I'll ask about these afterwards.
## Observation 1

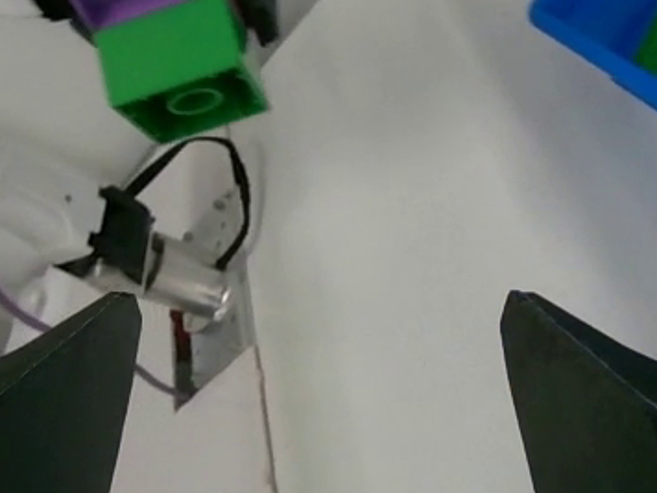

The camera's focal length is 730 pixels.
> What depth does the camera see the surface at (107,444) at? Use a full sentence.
The depth of the surface at (107,444) is 0.131 metres.
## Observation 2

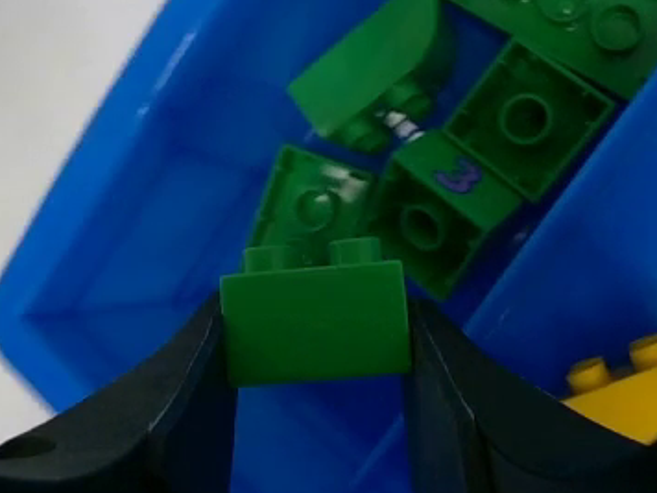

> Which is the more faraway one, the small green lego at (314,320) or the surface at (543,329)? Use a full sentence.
In terms of distance to the camera, between the small green lego at (314,320) and the surface at (543,329) the larger belongs to the surface at (543,329).
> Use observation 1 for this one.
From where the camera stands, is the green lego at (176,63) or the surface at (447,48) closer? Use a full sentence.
When the green lego at (176,63) and the surface at (447,48) are compared by distance to the camera, the closer is the green lego at (176,63).
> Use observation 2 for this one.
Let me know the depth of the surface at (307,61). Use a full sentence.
The surface at (307,61) sits 0.202 metres from the camera.
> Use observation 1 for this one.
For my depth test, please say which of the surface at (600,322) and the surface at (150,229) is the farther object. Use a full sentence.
Seen from the camera, of the surface at (600,322) and the surface at (150,229) the further one is the surface at (150,229).
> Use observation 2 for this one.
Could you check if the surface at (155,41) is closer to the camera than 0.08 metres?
no
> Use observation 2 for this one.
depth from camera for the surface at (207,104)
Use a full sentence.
The distance between the lens and the surface at (207,104) is 0.178 metres.
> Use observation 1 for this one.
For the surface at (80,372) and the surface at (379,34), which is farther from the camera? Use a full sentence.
Comparing the surface at (379,34) and the surface at (80,372), the more distant object is the surface at (379,34).
